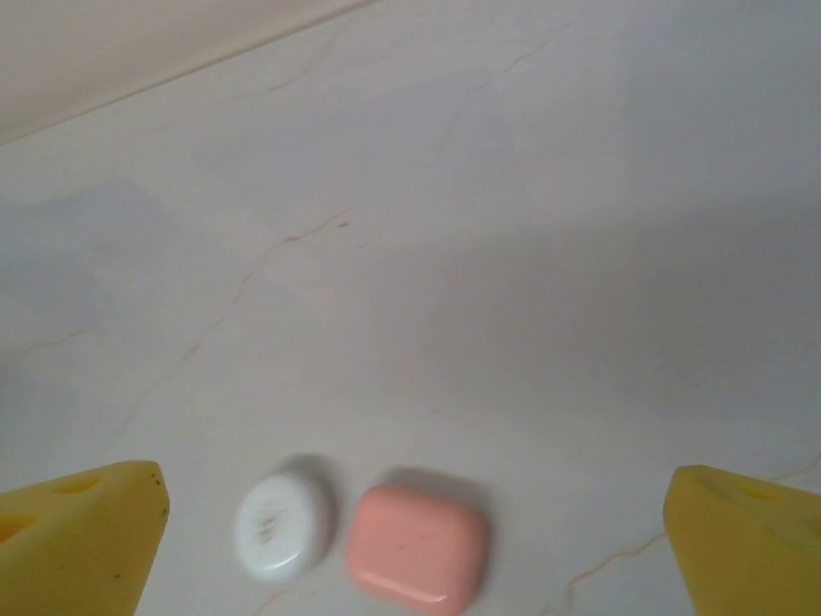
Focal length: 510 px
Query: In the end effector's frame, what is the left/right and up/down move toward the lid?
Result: Shift 0.062 m left and 0.125 m down.
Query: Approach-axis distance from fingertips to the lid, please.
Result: 0.100 m.
